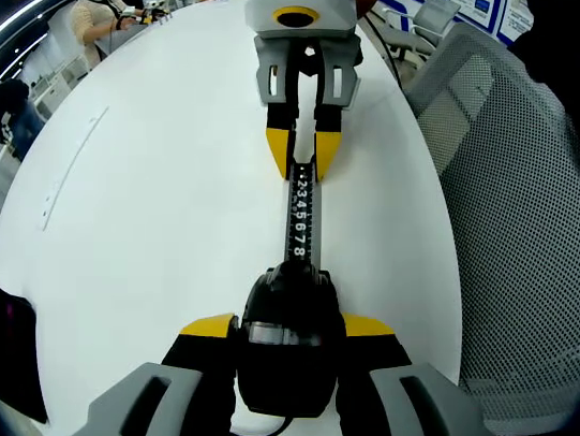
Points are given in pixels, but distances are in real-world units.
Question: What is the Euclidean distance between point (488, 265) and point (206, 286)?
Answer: Around 26.7 cm

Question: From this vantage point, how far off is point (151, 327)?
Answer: Around 16.1 cm

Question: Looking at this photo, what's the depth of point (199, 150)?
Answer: Around 24.5 cm

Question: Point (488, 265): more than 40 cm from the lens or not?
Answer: Nope

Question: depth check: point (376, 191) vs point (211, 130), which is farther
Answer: Point (211, 130)

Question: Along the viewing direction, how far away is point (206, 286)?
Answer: Around 17.8 cm

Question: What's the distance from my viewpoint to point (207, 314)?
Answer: Around 16.6 cm

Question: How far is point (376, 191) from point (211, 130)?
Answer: Around 20.7 cm

